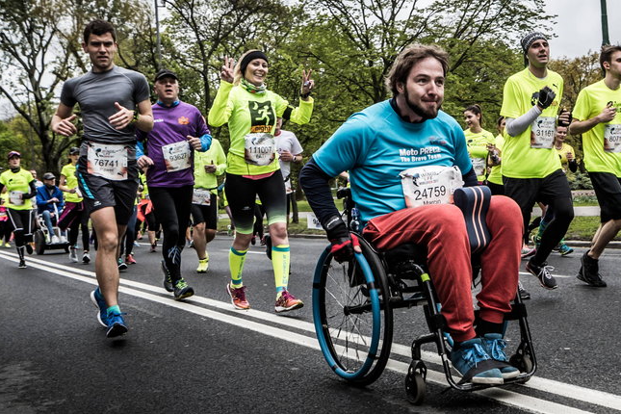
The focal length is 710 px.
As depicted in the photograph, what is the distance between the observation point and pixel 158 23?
25.6 metres

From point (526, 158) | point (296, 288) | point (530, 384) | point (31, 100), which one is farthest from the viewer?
point (31, 100)

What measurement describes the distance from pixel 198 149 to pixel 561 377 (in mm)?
4204

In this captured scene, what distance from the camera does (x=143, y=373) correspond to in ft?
13.5

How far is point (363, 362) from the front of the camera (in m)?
3.53

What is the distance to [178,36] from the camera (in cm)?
3195

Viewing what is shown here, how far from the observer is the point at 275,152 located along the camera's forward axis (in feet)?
20.9

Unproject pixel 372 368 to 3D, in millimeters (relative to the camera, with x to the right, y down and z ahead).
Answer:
(292, 762, 3403)

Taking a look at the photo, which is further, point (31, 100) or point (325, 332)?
point (31, 100)

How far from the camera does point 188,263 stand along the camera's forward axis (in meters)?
11.1

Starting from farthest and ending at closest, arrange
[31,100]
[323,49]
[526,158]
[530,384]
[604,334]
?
[31,100] > [323,49] > [526,158] > [604,334] > [530,384]

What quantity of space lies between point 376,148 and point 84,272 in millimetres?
7998

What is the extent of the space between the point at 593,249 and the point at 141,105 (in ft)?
13.9

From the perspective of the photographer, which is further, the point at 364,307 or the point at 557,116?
the point at 557,116

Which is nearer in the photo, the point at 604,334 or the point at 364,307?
the point at 364,307

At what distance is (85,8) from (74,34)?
1216mm

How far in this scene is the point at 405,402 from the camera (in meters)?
3.17

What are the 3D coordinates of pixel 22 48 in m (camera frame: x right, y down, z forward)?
(-13.09, -7.21, 32.55)

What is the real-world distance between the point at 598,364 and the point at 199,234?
20.3ft

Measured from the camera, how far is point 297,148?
35.0 ft

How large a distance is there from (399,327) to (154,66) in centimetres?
2690

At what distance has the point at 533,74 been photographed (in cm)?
612

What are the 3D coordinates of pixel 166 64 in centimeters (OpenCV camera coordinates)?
(-625, -615, 3084)
